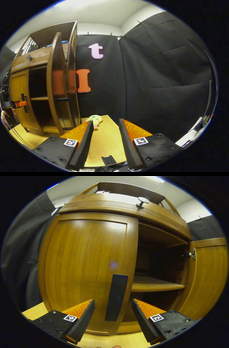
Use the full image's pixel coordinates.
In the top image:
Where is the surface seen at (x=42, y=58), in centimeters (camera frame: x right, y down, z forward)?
(-43.9, -20.2, 28.5)

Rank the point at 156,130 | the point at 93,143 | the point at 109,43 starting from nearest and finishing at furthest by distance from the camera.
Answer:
the point at 93,143
the point at 156,130
the point at 109,43

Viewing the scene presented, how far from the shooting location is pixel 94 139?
421 millimetres

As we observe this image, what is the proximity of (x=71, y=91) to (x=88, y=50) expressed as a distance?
2.707ft

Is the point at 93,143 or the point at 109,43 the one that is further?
the point at 109,43

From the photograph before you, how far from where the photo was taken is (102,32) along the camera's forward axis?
3.795 ft

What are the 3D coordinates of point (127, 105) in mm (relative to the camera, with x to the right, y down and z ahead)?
(183, 307, 1045)

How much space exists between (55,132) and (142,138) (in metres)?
0.580

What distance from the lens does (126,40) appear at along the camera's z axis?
1075 millimetres

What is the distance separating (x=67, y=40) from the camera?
655mm

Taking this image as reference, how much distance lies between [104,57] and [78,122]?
0.991m

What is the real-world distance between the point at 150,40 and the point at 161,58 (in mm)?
301

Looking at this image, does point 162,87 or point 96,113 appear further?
point 96,113

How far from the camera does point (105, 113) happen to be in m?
1.017

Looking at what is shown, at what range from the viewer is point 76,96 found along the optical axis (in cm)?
72.9

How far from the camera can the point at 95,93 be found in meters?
0.991

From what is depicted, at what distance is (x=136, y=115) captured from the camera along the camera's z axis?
88.5 cm
